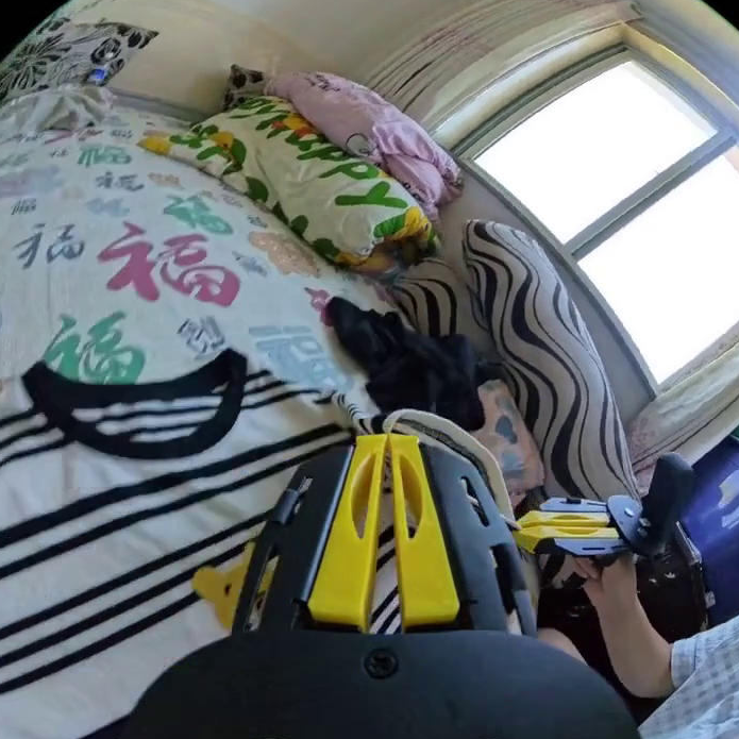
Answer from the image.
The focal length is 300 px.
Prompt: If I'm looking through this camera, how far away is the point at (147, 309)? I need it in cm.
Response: It's roughly 26.2 cm from the lens.

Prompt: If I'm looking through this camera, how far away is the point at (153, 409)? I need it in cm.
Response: It's roughly 20.4 cm from the lens.

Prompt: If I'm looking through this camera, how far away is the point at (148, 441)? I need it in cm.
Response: It's roughly 18.2 cm from the lens.

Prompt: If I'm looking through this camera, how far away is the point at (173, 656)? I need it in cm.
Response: It's roughly 9.9 cm from the lens.

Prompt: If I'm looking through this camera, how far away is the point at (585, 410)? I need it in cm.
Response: It's roughly 45.7 cm from the lens.

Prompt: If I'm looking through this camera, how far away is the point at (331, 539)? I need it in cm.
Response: It's roughly 7.0 cm from the lens.

